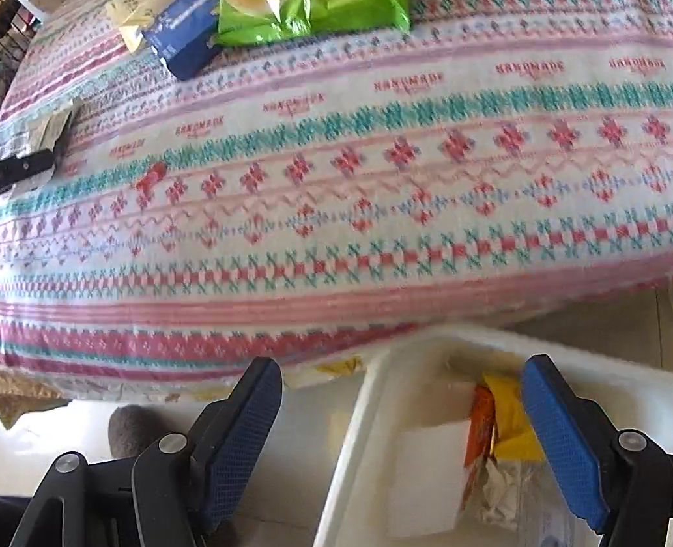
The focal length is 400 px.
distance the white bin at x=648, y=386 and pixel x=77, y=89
Approx. 55.3 cm.
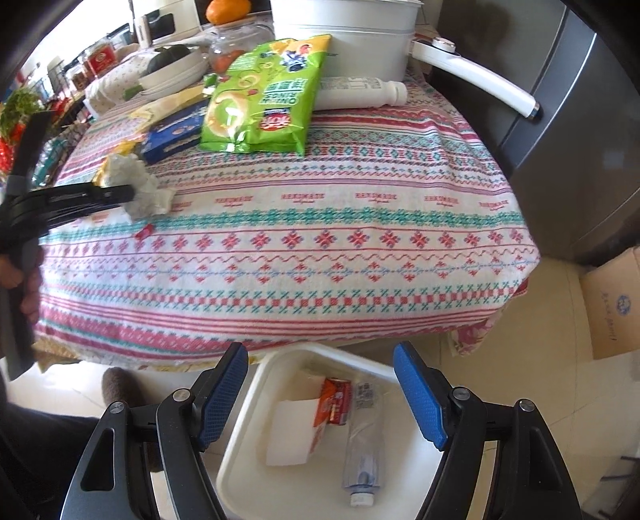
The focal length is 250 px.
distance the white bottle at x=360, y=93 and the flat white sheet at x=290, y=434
Approx. 46.6 cm.
